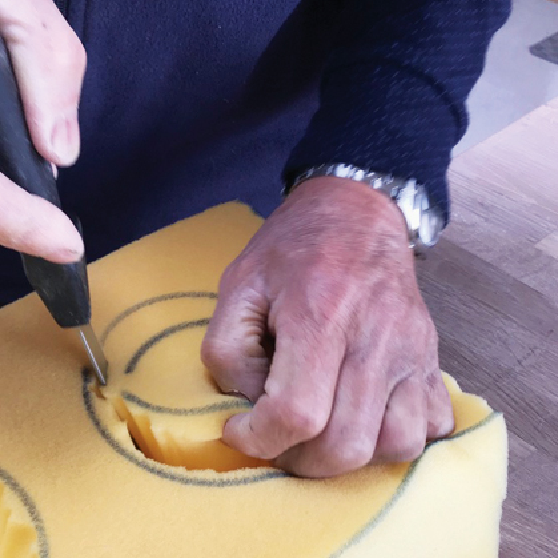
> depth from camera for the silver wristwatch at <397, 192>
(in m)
0.597 m.
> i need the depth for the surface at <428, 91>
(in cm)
60.4 cm.
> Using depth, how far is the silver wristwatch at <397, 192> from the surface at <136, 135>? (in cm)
15.6 cm.
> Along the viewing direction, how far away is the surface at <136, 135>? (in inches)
25.8 in.
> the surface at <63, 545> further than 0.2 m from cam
Yes.
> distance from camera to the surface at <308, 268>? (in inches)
21.9 in.
